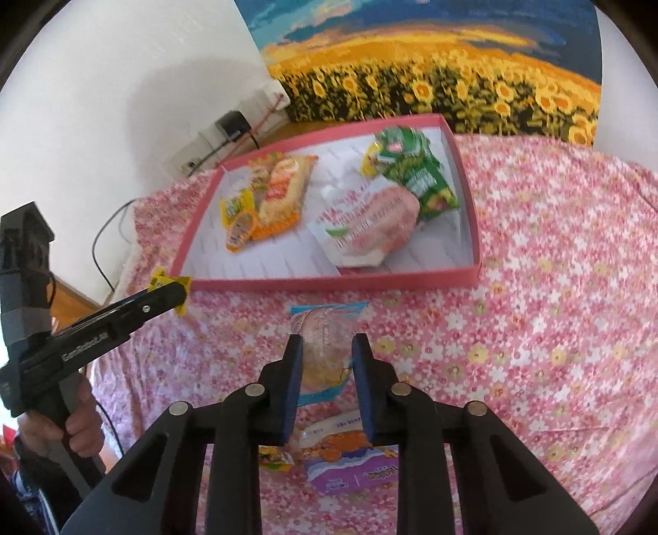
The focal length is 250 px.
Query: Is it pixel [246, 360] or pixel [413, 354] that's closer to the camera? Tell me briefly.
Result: Pixel [413, 354], it seems.
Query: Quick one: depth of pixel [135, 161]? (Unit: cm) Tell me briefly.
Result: It's roughly 31.3 centimetres from the lens.
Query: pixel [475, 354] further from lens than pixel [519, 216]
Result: no
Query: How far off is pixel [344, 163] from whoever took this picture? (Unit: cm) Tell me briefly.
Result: 24.9 centimetres.
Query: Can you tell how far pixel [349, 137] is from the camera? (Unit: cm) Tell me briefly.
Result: 24.5 centimetres.
